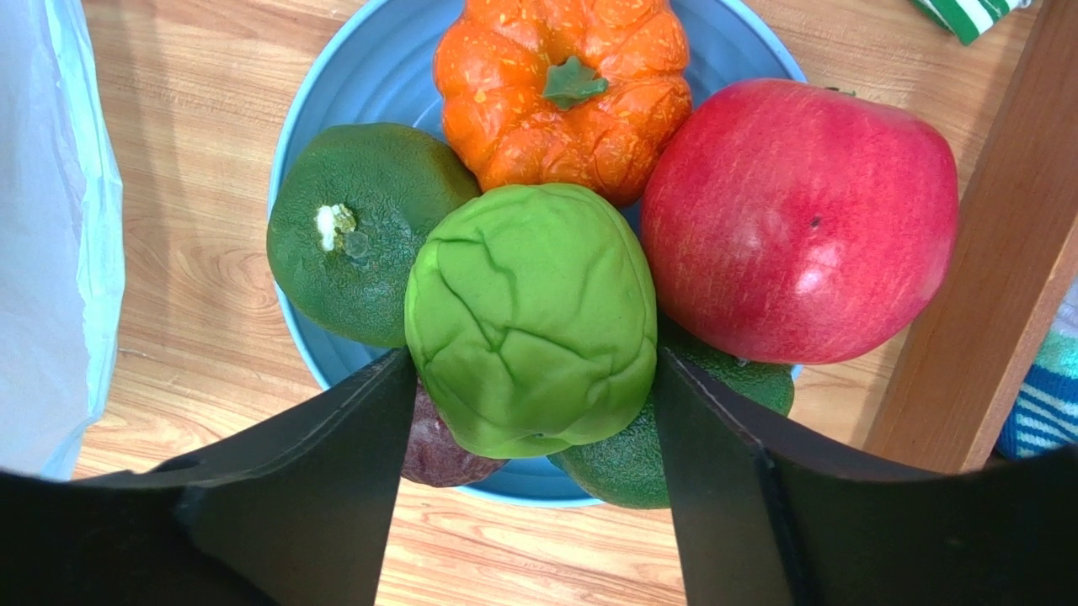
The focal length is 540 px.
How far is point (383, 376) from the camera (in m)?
0.121
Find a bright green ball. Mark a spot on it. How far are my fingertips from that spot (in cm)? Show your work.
Where the fingertips would meet: at (529, 363), depth ≈ 14.9 cm
Bright green ball: at (529, 297), depth ≈ 11.8 cm
Forward = object depth − fingertip depth = 11.8 − 14.9 = -3.1 cm
Right of the fingertips ≈ 0.0 cm
Down from the fingertips ≈ -1.8 cm
Total distance = √(forward² + right² + down²) = √((-3.1)² + 0.0² + (-1.8)²) = 3.6 cm
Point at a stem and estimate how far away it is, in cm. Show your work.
Position in the image: (574, 85)
Opposite edges: (542, 95), (595, 70)
Size in pixels = √((595 − 542)² + (95 − 70)²) = 59 px
True size ≈ 1.6 cm
Distance = focal length × true size ÷ size in pixels = 540 × 1.6 ÷ 59 = 14.6 cm
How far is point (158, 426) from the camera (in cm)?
24.7
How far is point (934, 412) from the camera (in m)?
0.193
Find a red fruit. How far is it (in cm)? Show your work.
Position in the image: (798, 207)
Opposite edges: (763, 361), (831, 90)
Size in pixels = √((831 − 763)² + (361 − 90)²) = 279 px
True size ≈ 6.5 cm
Distance = focal length × true size ÷ size in pixels = 540 × 6.5 ÷ 279 = 12.6 cm
